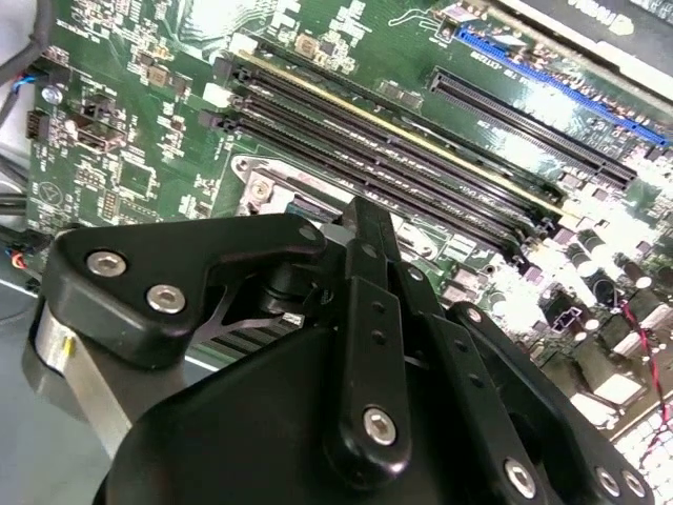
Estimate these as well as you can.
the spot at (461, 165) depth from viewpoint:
18 cm
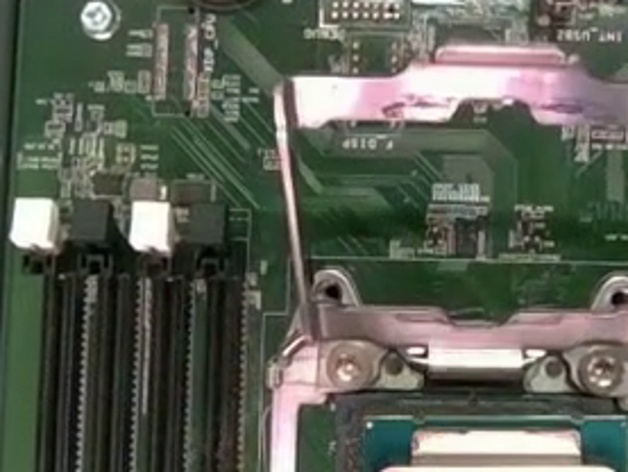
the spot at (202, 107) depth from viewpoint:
18 cm
